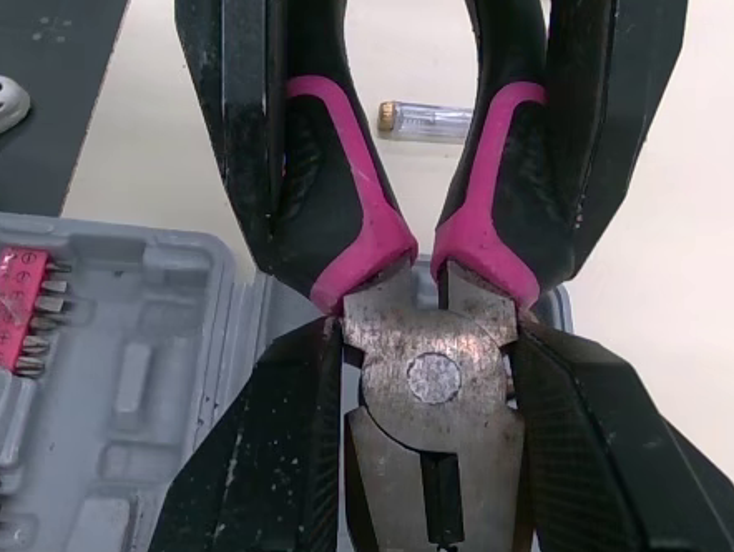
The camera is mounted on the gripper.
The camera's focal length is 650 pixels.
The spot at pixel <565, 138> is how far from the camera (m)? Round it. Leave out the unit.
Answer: 0.09
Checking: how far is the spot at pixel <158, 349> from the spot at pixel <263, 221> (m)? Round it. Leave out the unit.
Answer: 0.15
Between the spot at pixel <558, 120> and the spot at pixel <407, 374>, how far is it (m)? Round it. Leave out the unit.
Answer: 0.04
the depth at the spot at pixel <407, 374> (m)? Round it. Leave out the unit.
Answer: 0.09
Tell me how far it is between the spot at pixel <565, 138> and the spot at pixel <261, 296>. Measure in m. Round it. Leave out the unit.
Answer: 0.16
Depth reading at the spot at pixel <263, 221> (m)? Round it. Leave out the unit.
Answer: 0.10
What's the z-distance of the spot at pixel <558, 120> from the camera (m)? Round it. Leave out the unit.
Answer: 0.10
